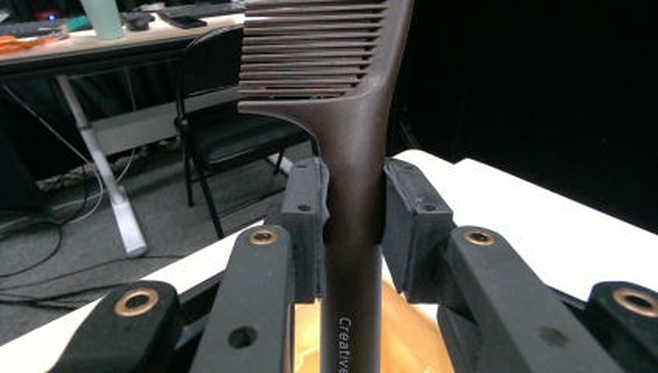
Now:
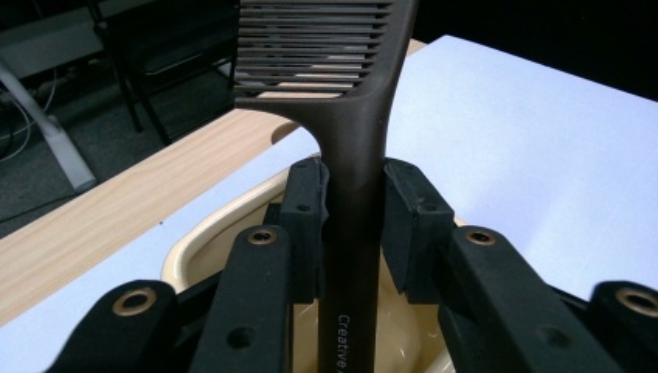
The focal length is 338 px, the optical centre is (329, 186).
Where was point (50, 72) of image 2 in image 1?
[130, 150]
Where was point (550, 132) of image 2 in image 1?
[550, 250]
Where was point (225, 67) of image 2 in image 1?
[273, 157]
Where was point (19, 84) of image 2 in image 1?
[105, 159]
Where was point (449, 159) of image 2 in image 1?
hidden
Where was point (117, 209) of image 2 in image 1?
[189, 280]
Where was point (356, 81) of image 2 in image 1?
moved
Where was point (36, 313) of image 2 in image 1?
hidden
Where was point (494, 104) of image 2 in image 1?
[502, 221]
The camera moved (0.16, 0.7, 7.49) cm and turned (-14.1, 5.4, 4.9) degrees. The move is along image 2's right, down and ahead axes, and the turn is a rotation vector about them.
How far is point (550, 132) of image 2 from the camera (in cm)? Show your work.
Match in image 1: (550, 250)
Lens distortion: small
With the camera's turn undone = (550, 250) rotated by (14.1, -5.4, -4.9) degrees = (506, 148)
Parallax in x = 506 - 550 = -44 px
Pixels from centre = 506 - 329 = 177 px
Depth = (focal length * move right - pixels from centre * move ahead) / parallax = (338 * 0.16 - 177 * 7.49) / (-44) = (54.08 - 1325.73) / (-44) = -1271.65 / (-44) = 28.9 cm
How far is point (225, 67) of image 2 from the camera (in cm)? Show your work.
Match in image 1: (273, 157)
Lens distortion: small
With the camera's turn undone = (273, 157) rotated by (14.1, -5.4, -4.9) degrees = (229, 75)
Parallax in y = 75 - 67 = 8 px, too small to triangulate
Estimated depth ~ 152.6 cm
